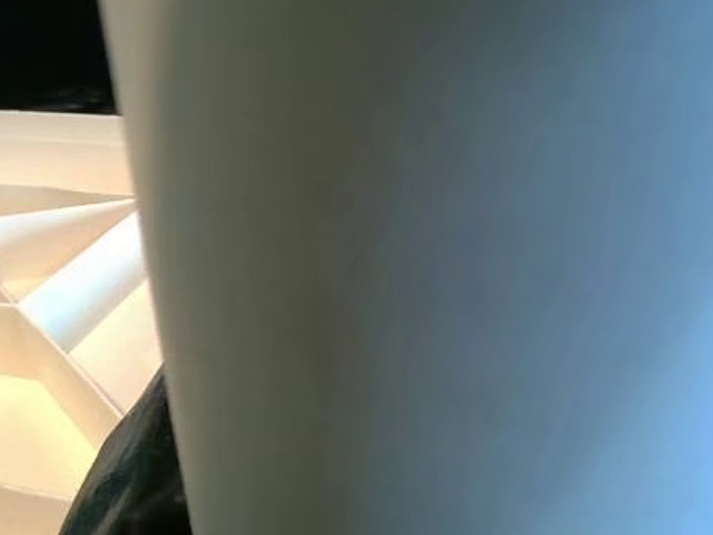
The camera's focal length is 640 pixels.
> Find the depth of the spot at pixel (585, 113). Use inches.
1.7 inches.
> What is the depth value of the spot at pixel (201, 320) in inches?
2.2 inches.
> Depth of the spot at pixel (657, 226) from the viewer in inches?
1.9 inches.
> depth from camera for the spot at pixel (234, 240)
Use inches.
2.0 inches.
> Find the depth of the spot at pixel (679, 251). Use inches.
1.9 inches.
> Can you estimate how far the spot at pixel (657, 226) is from the spot at pixel (201, 320) in inches?
1.5 inches.
> Where along the depth axis is the spot at pixel (87, 509), counting from the camera in inches?
2.5 inches.
> Depth reading at the spot at pixel (363, 347) in inches?
2.0 inches.
